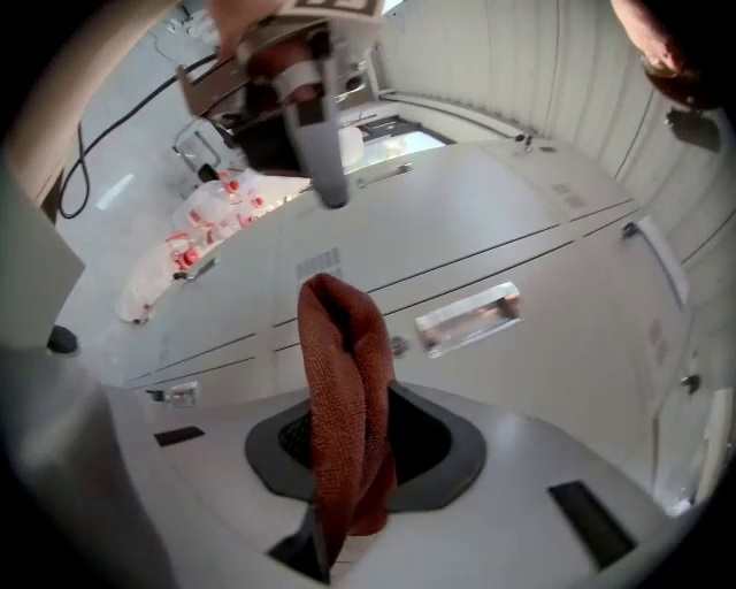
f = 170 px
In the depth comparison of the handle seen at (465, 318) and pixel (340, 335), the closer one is pixel (340, 335).
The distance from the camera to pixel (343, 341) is nine centimetres.
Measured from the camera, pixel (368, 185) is twenty-nine centimetres away.
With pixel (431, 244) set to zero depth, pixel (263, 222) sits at thirteen centimetres.
